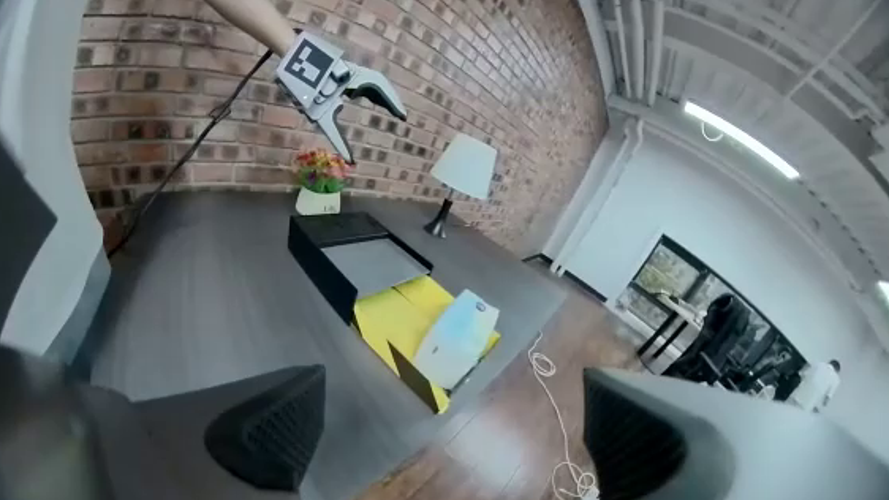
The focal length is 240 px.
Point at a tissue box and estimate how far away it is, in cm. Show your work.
Pixel: (457, 326)
Opposite edges: (433, 322), (480, 358)
Size in the image = √((480 - 433)² + (358 - 322)²) = 59 px
Real size ≈ 7.9 cm
Depth = focal length × real size / size in the image = 240 × 7.9 / 59 = 32.1 cm
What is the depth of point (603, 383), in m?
0.068
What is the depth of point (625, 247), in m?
2.914
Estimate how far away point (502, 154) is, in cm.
142.4
